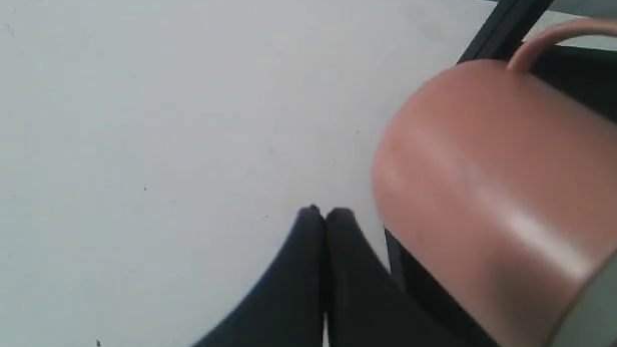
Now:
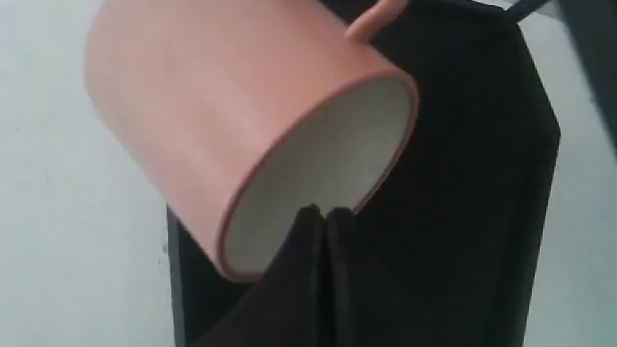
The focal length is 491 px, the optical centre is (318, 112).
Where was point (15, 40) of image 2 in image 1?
[256, 138]
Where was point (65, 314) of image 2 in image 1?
out of view
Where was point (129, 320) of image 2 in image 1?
out of view
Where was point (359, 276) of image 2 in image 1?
on the gripper
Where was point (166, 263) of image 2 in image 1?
hidden
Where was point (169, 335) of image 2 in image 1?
out of view
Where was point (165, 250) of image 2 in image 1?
hidden
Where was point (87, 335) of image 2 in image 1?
out of view
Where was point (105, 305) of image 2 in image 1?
out of view
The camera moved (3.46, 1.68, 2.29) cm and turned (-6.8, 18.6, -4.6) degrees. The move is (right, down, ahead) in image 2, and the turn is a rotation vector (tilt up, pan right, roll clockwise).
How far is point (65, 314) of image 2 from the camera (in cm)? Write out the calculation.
Match in image 1: out of view, so can't triangulate
Depth ~ 30.8 cm
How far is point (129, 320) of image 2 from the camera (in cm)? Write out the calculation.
Match in image 1: out of view, so can't triangulate
Depth ~ 32.3 cm
